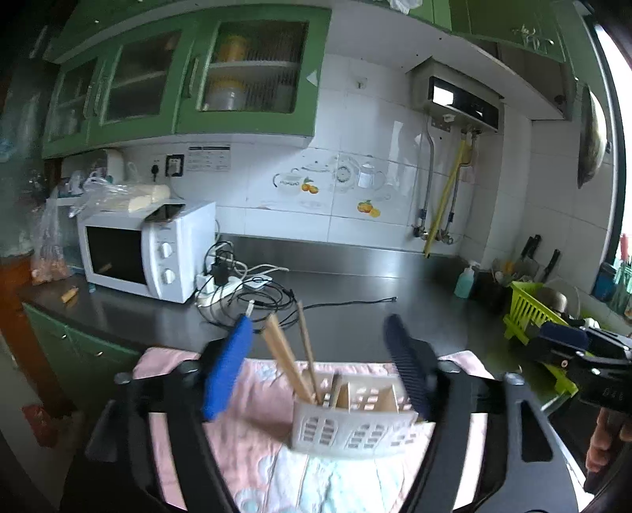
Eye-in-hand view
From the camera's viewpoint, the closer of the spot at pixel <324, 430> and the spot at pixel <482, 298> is the spot at pixel <324, 430>.
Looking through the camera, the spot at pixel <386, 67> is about 73.3 cm away.
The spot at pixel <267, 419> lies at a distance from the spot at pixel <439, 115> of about 106.9 cm.
